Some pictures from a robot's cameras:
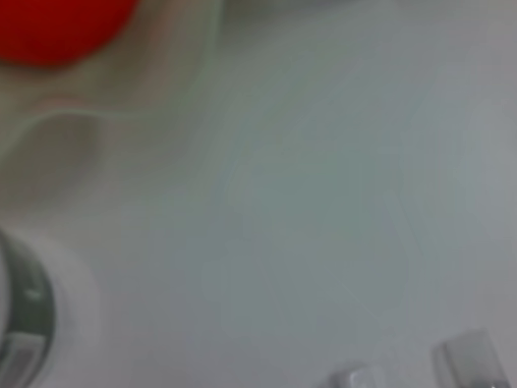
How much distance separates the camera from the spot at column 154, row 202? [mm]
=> ~230 millimeters
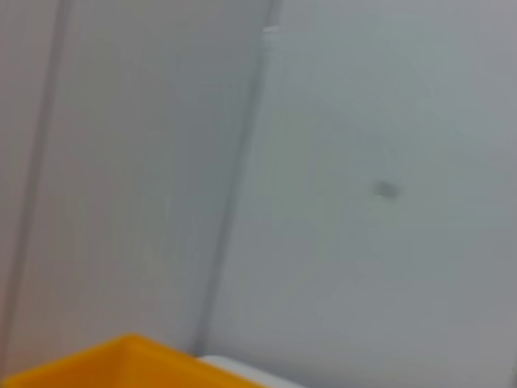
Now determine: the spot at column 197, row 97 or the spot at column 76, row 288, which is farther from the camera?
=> the spot at column 197, row 97
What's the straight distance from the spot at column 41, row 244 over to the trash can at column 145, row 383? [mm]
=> ~140 millimeters
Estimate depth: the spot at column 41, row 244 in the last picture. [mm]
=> ~481 millimeters
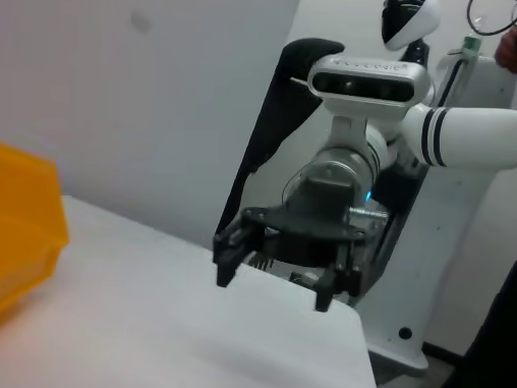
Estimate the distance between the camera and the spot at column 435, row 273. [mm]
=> ~1980 millimeters
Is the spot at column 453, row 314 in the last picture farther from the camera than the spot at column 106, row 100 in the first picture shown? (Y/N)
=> Y
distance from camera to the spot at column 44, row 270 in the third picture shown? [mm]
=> ~523 millimeters
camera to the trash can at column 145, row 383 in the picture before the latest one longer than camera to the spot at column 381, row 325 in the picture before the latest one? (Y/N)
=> N
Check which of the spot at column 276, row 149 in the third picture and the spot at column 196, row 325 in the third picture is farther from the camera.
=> the spot at column 276, row 149 in the third picture
